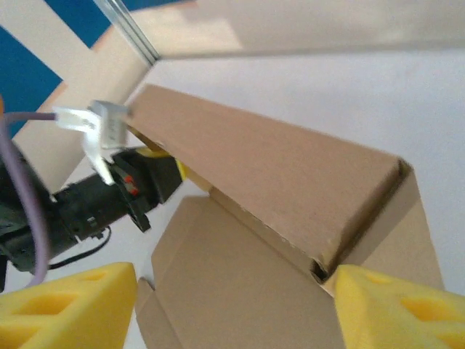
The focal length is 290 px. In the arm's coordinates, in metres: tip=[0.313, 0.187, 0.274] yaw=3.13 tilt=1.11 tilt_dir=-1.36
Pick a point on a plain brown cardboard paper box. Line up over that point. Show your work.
Plain brown cardboard paper box: at (304, 201)
Spot straight below the gripper: (338, 339)
Offset right in the image ≈ 0.022 m (as if seen from straight overhead; perspective puts the point's pixel left of the landing spot)
Offset up in the image ≈ 0.037 m
Image right, in the arm's axes = (cos(yaw), sin(yaw)) = (cos(3.13), sin(3.13)) = (-1.000, 0.012)
Image up, in the arm's axes = (-sin(yaw), cos(yaw)) = (-0.012, -1.000)
Move = offset right * image right + offset up * image up = 0.022 * (-1.000, 0.012) + 0.037 * (-0.012, -1.000) = (-0.022, -0.037) m
Goal = tip + move = (0.313, 0.187) + (-0.022, -0.037) = (0.291, 0.150) m
Length of the move = sqrt((-0.022)^2 + (-0.037)^2) = 0.043 m
Already lined up (within 0.02 m)? 0.043 >= 0.02, so no
